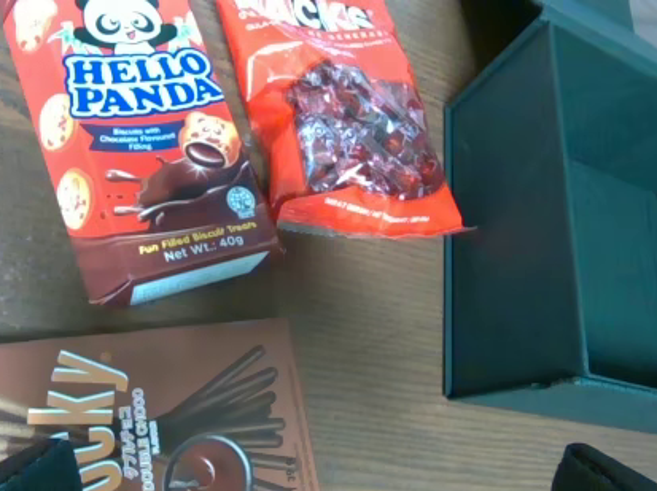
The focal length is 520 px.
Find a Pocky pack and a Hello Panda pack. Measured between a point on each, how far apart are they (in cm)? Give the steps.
Pocky pack: pixel (172, 402), depth: about 18.5 cm
Hello Panda pack: pixel (166, 212), depth: about 18.7 cm
Difference in the image plane: about 6.9 cm
Depth difference = 18.7 - 18.5 = 0.2 cm
Straight-line distance = sqrt(difference in the image plane^2 + depth difference^2) = sqrt(6.9^2 + 0.2^2) = 6.9 cm
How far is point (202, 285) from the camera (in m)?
0.227
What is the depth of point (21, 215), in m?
0.206
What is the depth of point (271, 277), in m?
0.241
